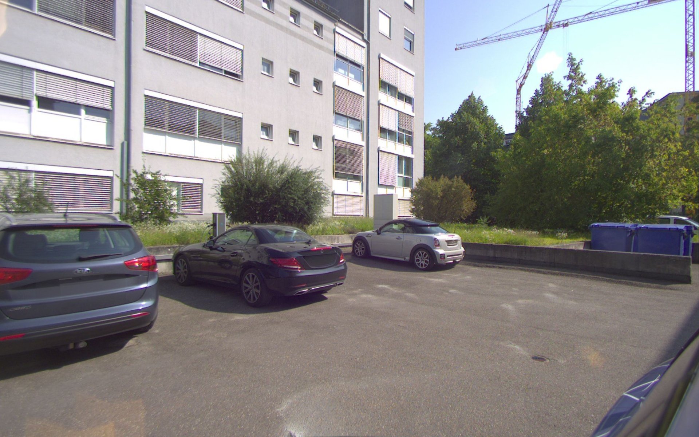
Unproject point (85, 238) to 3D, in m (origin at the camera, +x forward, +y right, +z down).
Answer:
(3.70, -2.66, 0.24)

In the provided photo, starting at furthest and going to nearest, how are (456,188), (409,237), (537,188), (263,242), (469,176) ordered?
1. (469,176)
2. (456,188)
3. (537,188)
4. (409,237)
5. (263,242)

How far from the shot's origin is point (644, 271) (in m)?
8.42

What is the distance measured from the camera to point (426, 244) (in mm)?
10031

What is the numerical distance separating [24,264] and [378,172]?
2189 cm

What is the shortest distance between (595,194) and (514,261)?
437 inches

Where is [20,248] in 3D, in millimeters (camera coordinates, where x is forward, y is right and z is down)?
(3340, -2994, 308)

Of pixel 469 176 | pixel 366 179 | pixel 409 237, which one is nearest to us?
pixel 409 237

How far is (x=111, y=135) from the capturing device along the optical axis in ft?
42.4

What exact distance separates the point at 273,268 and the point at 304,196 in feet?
23.8

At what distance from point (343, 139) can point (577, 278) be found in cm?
1532

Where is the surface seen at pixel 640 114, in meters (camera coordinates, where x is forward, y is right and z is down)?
(18.53, 15.19, -4.93)

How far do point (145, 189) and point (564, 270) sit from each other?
1372cm

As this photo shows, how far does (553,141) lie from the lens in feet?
60.4

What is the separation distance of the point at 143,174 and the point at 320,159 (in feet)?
30.4

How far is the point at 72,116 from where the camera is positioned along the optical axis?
39.6 ft

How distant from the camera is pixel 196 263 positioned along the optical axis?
279 inches

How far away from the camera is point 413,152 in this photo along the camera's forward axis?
90.5ft

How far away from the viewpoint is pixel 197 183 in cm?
1527

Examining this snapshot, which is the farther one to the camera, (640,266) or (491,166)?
(491,166)

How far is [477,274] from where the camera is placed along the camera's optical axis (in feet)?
30.2

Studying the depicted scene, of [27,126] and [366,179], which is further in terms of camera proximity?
[366,179]
